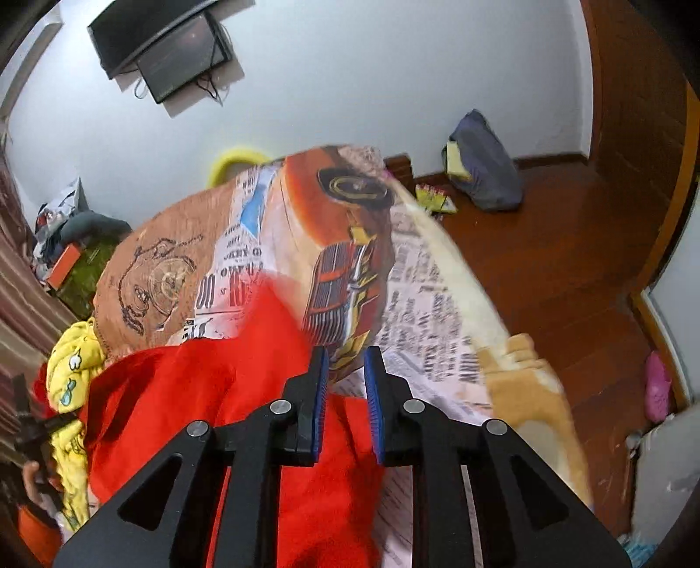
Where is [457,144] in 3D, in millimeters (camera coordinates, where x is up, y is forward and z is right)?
(653, 1014, 526)

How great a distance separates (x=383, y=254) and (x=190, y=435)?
1.136 feet

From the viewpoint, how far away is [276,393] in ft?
0.61

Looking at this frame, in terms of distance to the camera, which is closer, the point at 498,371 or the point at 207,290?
the point at 498,371

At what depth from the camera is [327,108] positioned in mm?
1003

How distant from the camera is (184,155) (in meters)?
1.06

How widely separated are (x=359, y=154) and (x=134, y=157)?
50.42 inches

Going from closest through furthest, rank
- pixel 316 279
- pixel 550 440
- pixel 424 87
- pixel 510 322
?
pixel 550 440
pixel 316 279
pixel 510 322
pixel 424 87

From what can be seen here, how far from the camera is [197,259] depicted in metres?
0.50

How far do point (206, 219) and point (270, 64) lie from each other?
2.735ft

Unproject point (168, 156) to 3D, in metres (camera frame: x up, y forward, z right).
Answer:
(0.674, 1.043, -0.881)

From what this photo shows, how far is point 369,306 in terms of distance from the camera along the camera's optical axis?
0.33 metres

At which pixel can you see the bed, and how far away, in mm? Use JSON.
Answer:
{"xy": [442, 314], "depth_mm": 275}

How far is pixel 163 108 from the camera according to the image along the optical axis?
850 mm

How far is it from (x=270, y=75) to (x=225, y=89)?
0.698 ft

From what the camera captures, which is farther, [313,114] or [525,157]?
[525,157]

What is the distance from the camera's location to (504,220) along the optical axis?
1009 millimetres

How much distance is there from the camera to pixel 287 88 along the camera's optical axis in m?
0.91
